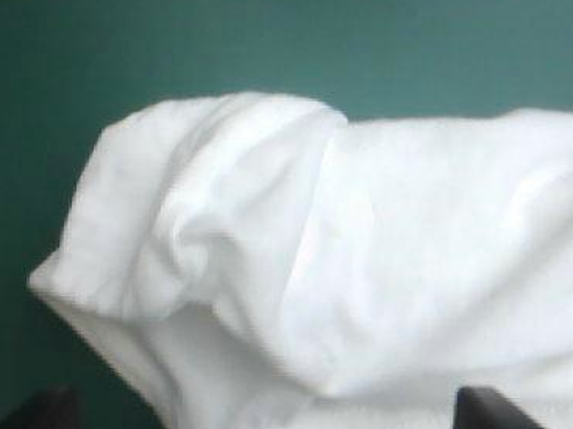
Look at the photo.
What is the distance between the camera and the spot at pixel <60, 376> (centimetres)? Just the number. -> 20.2
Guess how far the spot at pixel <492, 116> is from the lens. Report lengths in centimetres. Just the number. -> 22.1
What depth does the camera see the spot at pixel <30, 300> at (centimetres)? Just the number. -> 20.5
